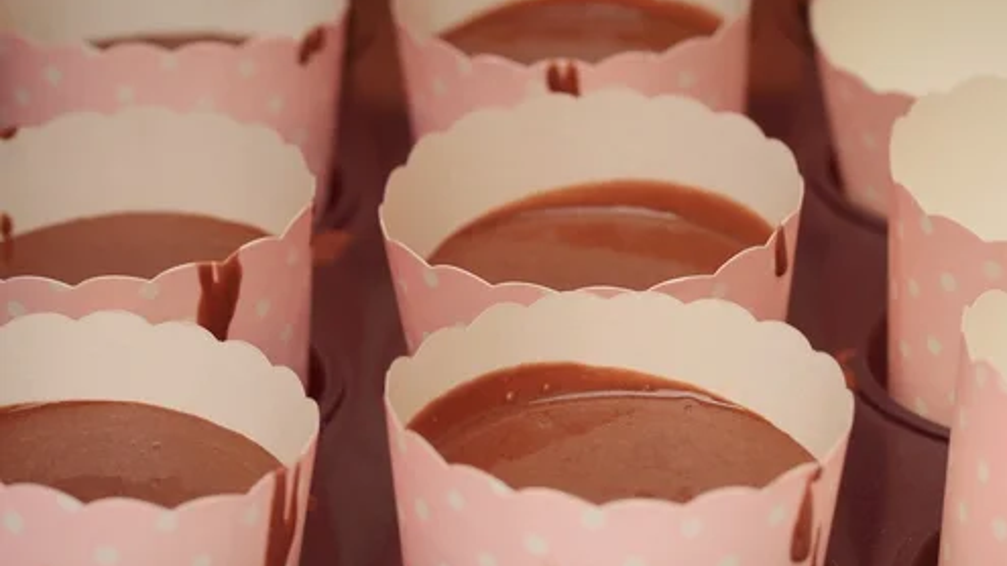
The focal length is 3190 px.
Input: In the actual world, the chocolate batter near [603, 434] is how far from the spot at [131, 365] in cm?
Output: 7.4
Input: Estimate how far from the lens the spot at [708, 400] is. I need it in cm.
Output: 49.4
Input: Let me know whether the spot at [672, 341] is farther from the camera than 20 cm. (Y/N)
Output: Y
